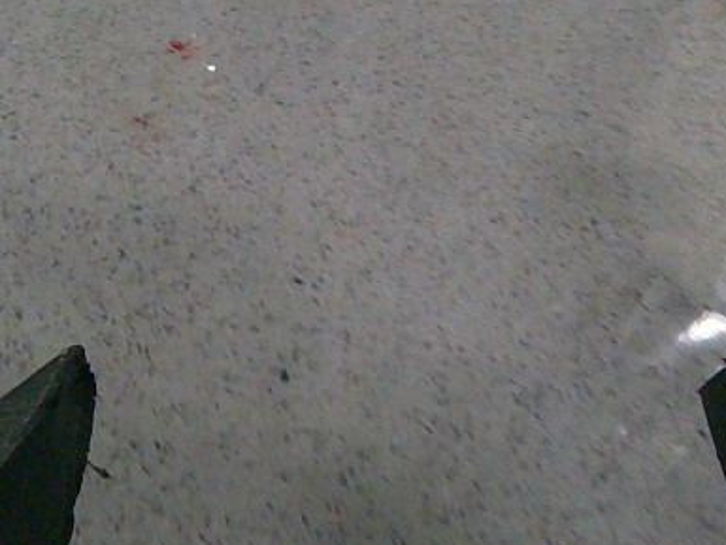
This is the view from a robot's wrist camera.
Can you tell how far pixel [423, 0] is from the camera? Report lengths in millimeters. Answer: 358 millimeters.
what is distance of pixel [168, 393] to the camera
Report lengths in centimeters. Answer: About 22.4 centimeters.
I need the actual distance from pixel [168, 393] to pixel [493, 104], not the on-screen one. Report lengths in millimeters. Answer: Best guess: 181 millimeters.
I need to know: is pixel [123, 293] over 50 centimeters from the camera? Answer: no
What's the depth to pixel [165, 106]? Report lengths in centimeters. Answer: Estimated at 29.5 centimeters.
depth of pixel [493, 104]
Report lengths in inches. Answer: The camera is 12.5 inches from pixel [493, 104].
